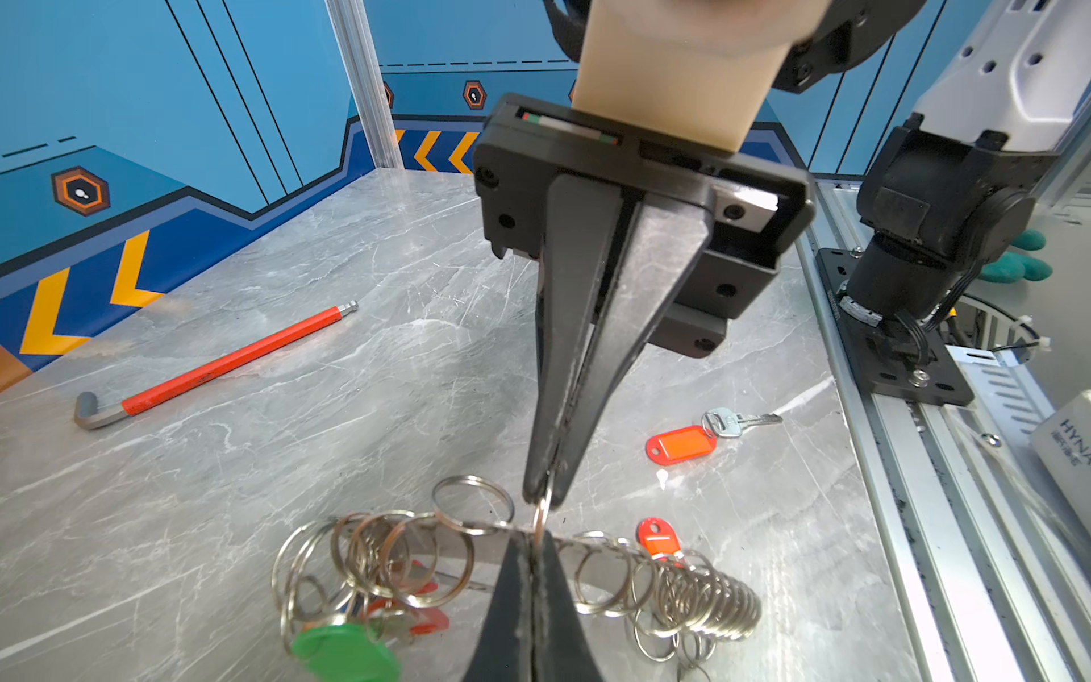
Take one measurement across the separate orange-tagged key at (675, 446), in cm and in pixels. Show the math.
Physical span ≈ 4.9 cm
Edges: (647, 454), (713, 436)
Span in the image = √((713 − 647)² + (454 − 436)²) = 68 px
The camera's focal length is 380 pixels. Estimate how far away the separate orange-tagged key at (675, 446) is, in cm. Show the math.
Distance from the camera = focal length × physical span / span in the image = 380 × 4.9 / 68 = 27.4 cm
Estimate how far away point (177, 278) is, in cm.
50.2
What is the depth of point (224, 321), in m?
0.41
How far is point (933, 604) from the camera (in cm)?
19.9
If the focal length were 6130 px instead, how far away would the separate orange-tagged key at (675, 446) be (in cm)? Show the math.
Distance from the camera = focal length × physical span / span in the image = 6130 × 4.9 / 68 = 441.7 cm
